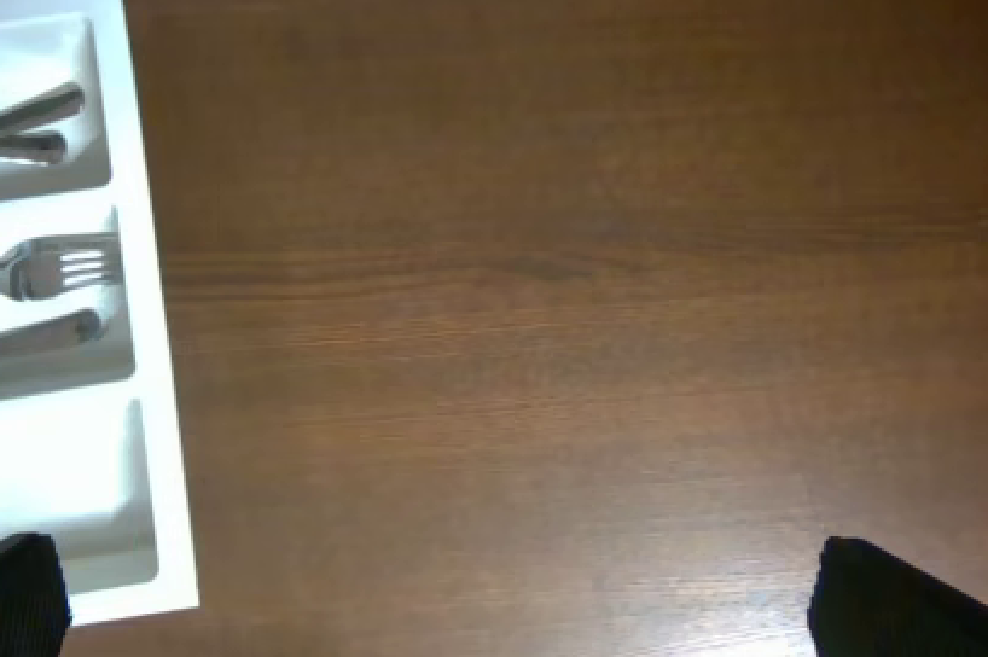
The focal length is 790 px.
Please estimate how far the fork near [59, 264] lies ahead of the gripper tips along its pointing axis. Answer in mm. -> 335
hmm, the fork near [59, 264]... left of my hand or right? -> left
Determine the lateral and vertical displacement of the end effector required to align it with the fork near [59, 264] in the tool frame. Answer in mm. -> left by 213, down by 101
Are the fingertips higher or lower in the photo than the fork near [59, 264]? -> lower
